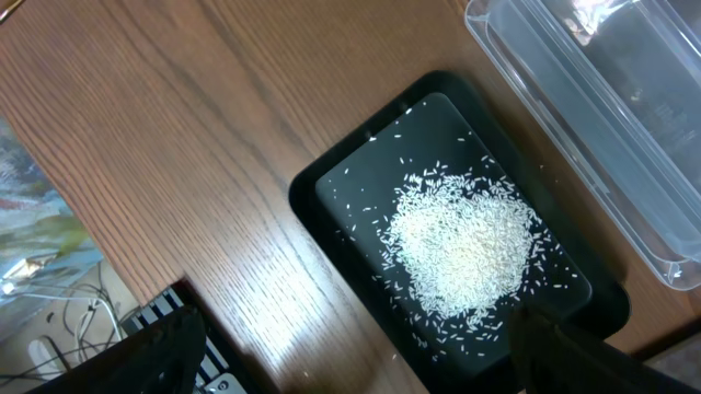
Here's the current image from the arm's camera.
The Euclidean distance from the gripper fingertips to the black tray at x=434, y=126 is 28 centimetres.
